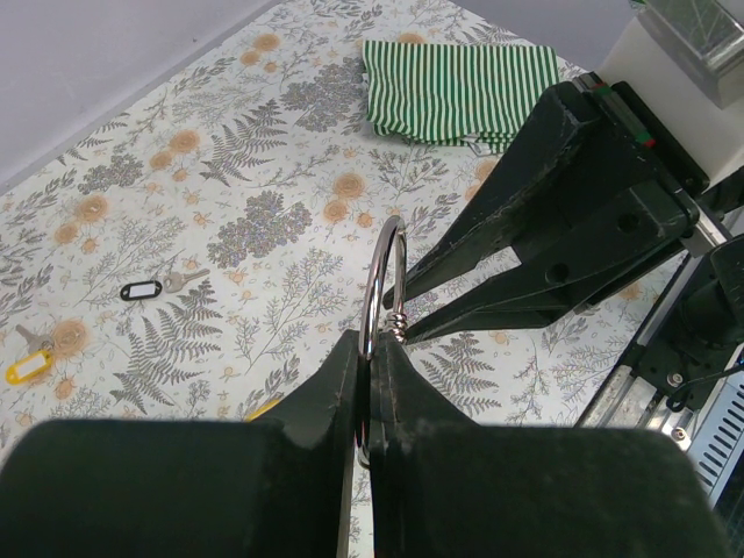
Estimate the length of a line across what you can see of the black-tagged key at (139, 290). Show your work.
Physical size ≈ 5.0 cm
Opposite edges: (120, 294), (162, 287)
Size in the image = √((162 − 120)² + (294 − 287)²) = 43 px
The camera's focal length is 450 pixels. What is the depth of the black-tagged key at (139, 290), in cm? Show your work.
Distance from the camera = focal length × physical size ÷ size in the image = 450 × 5.0 ÷ 43 = 52.3 cm
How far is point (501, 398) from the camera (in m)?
0.460
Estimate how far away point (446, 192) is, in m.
0.567
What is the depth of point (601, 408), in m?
0.454
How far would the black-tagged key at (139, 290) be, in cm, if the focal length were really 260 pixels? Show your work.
Distance from the camera = focal length × physical size ÷ size in the image = 260 × 5.0 ÷ 43 = 30.2 cm
